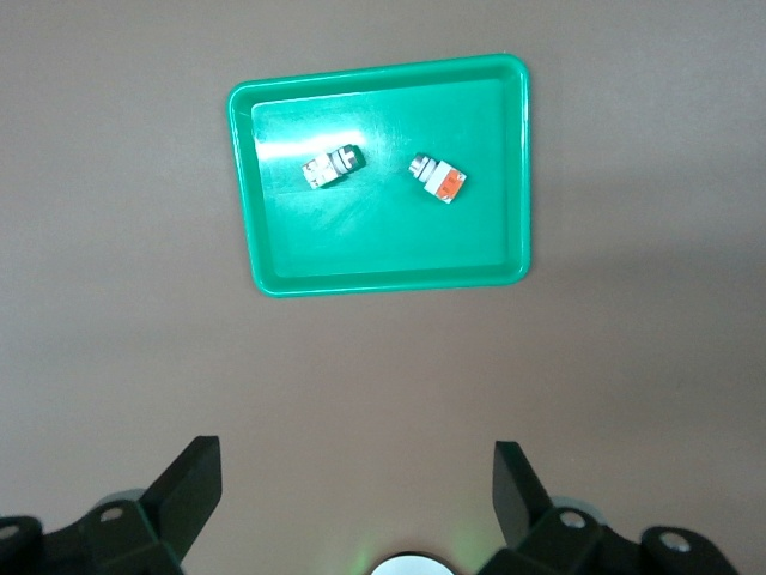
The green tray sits 57.2 centimetres from the camera.
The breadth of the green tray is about 33.4 centimetres.
